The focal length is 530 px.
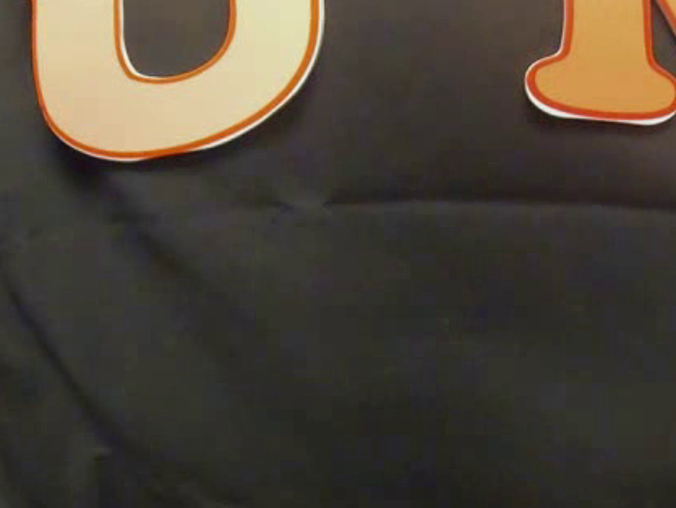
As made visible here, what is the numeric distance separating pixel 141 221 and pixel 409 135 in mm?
247

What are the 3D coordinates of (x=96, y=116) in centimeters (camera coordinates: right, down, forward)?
(-21.9, -15.8, 44.0)

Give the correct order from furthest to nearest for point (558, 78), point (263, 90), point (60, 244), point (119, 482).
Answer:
point (119, 482)
point (60, 244)
point (263, 90)
point (558, 78)

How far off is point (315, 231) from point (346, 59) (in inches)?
6.35

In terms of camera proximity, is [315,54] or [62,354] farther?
[62,354]

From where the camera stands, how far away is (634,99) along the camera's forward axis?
351 mm

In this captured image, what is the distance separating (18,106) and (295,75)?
0.974 feet

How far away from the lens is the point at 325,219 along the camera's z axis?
0.429m

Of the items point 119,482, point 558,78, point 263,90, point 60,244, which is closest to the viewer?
point 558,78

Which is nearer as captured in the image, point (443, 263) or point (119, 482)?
point (443, 263)

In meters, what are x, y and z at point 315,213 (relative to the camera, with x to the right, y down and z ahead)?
(-0.019, -0.038, 0.430)

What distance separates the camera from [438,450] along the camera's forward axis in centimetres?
46.4

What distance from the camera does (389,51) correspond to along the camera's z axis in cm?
38.0

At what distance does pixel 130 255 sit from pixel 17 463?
0.362 meters

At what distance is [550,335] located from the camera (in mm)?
416

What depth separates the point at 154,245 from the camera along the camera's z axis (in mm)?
469

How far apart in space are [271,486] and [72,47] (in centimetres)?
55.9

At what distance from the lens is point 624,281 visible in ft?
1.287

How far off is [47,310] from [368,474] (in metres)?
0.400

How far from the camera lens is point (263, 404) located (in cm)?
49.1

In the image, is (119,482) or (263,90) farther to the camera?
(119,482)

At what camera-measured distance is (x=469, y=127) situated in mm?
386

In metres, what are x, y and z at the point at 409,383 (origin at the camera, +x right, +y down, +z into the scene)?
(0.063, 0.130, 0.452)
